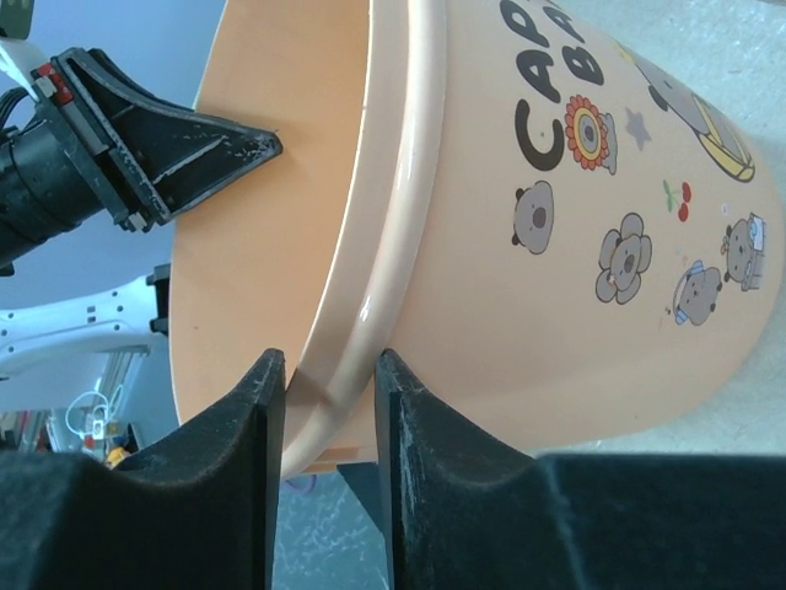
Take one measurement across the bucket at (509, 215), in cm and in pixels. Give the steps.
True size: about 31.7 cm
Opposite edges: (176, 238), (784, 238)
Size in pixels = 784 - 176 = 608 px
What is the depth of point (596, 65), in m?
0.178
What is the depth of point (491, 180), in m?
0.140
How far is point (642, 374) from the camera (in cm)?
20.9
